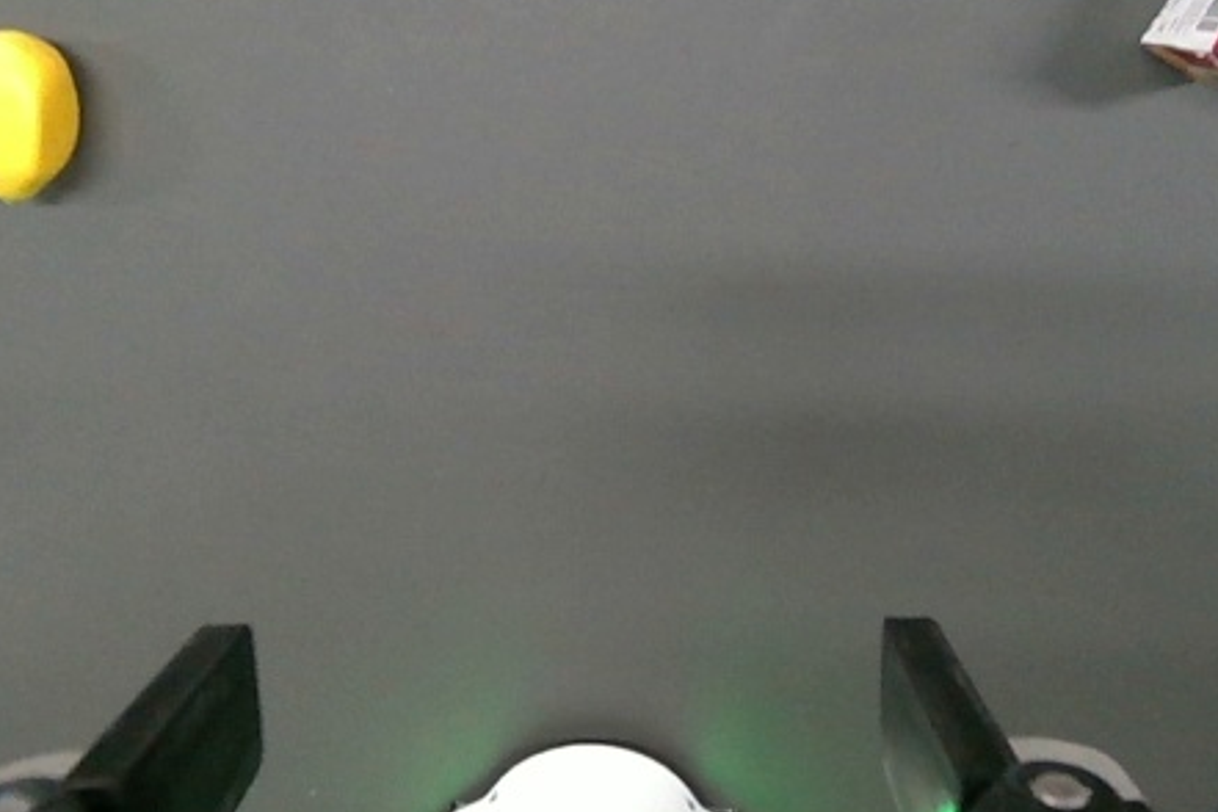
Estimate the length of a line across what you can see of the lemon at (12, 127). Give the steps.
Physical span ~ 8.5 cm
Edges: (12, 29), (12, 203)
Apparent span = 203 - 29 = 174 px
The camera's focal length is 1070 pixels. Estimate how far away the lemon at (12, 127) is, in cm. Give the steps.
Distance = focal length * physical span / apparent span = 1070 * 8.5 / 174 = 52.3 cm
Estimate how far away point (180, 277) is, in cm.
57.5
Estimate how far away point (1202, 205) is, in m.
0.547
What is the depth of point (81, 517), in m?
0.616
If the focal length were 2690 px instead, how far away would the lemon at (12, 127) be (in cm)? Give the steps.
Distance = focal length * physical span / apparent span = 2690 * 8.5 / 174 = 131.4 cm
